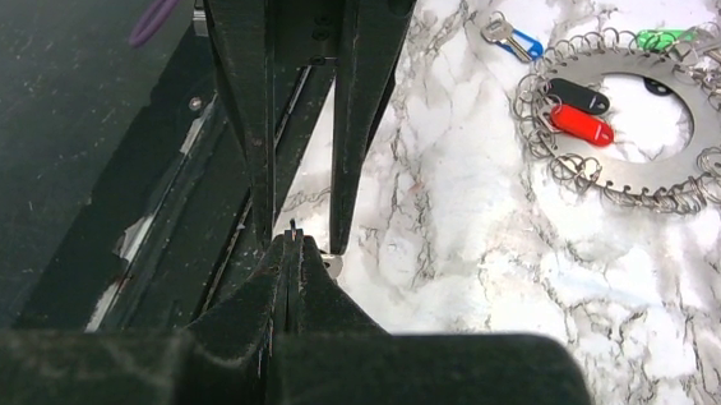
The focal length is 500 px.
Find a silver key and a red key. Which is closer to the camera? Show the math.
Silver key: at (498, 32), depth ≈ 43.6 cm
Red key: at (572, 122), depth ≈ 37.4 cm
Depths: 37.4 < 43.6
Closer to the camera: red key
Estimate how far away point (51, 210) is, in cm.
39.5
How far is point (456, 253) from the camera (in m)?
0.341
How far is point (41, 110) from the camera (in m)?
0.453
